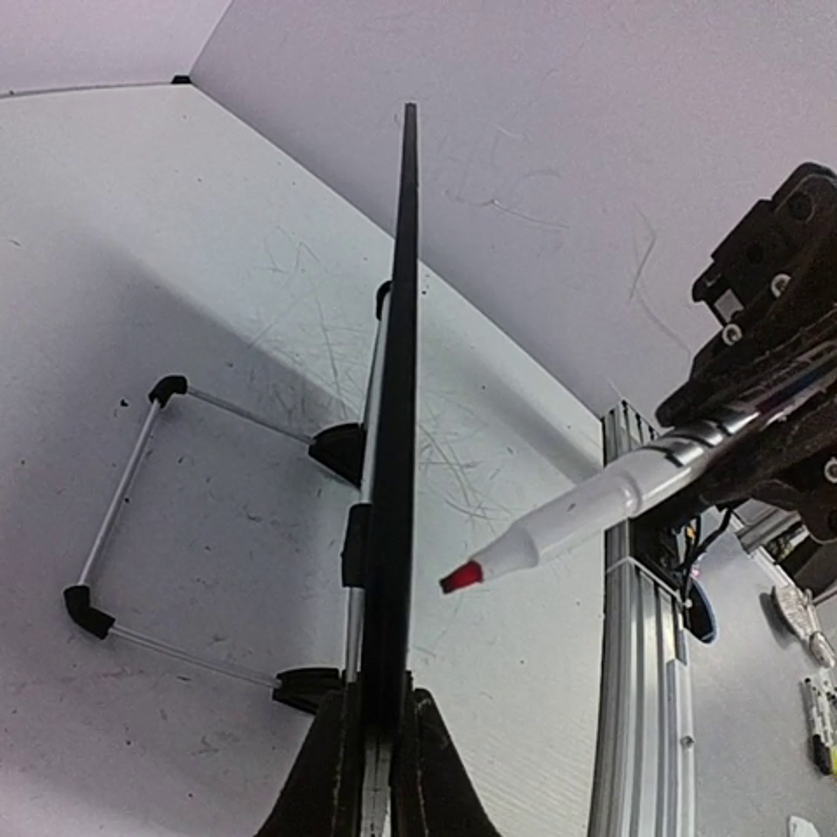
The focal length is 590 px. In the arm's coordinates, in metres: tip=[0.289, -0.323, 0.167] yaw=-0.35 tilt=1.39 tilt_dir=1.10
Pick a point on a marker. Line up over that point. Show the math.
Marker: at (644, 478)
Where the gripper would land: (147, 823)
Offset right in the image: about 0.016 m
Offset up in the image: about 0.022 m
Image right, in the arm's axes = (cos(yaw), sin(yaw)) = (cos(-0.35), sin(-0.35)) = (0.939, -0.343)
Image up, in the arm's axes = (-sin(yaw), cos(yaw)) = (0.343, 0.939)
Move = offset right * image right + offset up * image up = 0.016 * (0.939, -0.343) + 0.022 * (0.343, 0.939) = (0.023, 0.015) m
New position = tip + move = (0.289, -0.323) + (0.023, 0.015) = (0.312, -0.308) m
Distance to move = sqrt(0.023^2 + 0.015^2) = 0.027 m
Already lined up (within 0.02 m)? 0.027 >= 0.02, so no
